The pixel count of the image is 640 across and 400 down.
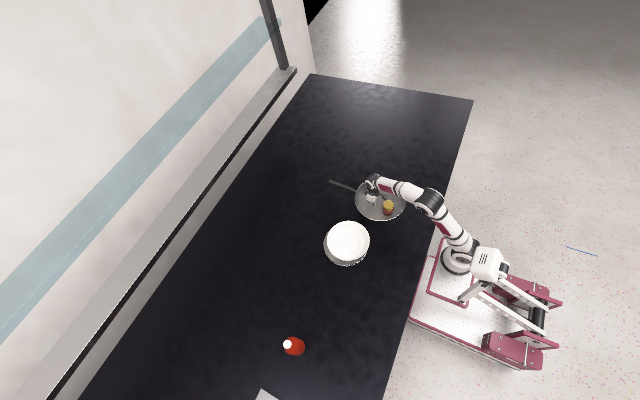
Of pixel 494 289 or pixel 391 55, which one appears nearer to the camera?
pixel 494 289

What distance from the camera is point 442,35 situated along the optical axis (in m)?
4.09

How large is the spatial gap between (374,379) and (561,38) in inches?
188.46

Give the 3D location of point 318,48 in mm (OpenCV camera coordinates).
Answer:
(-24, -2400, 4410)

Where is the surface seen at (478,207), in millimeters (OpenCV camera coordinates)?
(1507, 71, 2646)

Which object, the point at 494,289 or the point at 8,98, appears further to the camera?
the point at 494,289

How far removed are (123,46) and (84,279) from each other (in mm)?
1554

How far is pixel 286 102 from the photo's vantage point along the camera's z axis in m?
3.48

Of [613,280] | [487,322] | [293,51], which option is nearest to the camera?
[487,322]

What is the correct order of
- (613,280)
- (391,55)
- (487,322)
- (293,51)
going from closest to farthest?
1. (487,322)
2. (613,280)
3. (293,51)
4. (391,55)

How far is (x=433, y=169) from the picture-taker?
182.6cm

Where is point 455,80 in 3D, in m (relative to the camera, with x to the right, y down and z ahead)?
(1.737, -1.532, 3.568)

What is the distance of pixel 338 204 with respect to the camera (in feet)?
5.91

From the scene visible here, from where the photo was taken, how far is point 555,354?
1992 millimetres

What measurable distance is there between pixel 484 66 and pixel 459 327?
130.61 inches

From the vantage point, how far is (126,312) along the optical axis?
7.533 feet

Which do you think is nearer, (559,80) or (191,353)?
(191,353)

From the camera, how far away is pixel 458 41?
3960 mm

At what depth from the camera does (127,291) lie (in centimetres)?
131.3

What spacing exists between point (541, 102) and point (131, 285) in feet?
13.69

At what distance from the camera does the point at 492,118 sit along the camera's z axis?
10.377ft

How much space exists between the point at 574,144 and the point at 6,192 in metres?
4.46

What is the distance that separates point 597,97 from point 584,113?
0.31 meters
